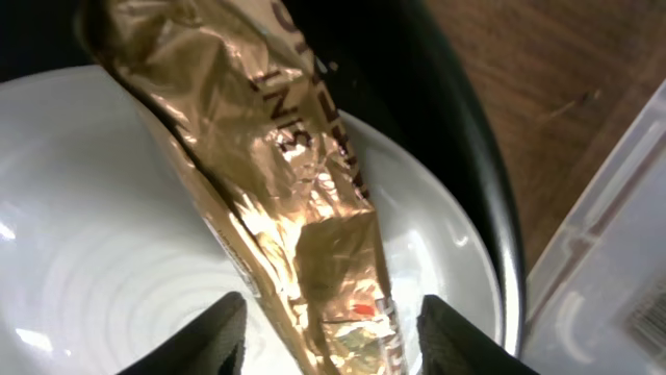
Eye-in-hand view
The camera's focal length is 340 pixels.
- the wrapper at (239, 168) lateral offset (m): left by 0.02
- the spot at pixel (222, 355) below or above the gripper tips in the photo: below
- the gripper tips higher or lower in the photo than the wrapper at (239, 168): lower
